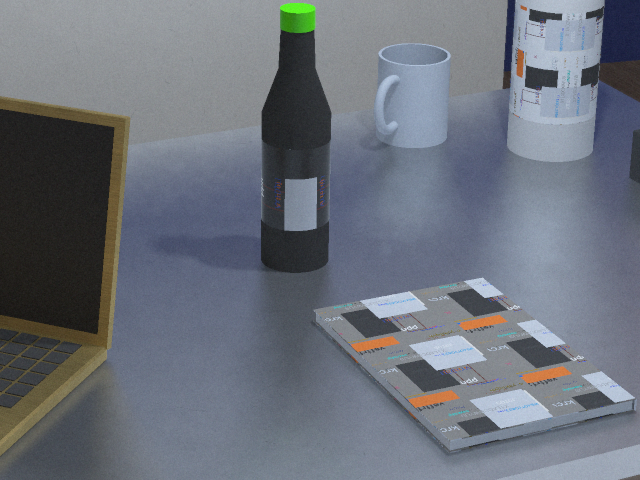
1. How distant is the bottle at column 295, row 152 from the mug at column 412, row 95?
0.33 meters
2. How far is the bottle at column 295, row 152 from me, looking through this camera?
1.62 meters
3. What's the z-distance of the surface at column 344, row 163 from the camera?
1.91 meters
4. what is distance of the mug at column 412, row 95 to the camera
1.93 meters
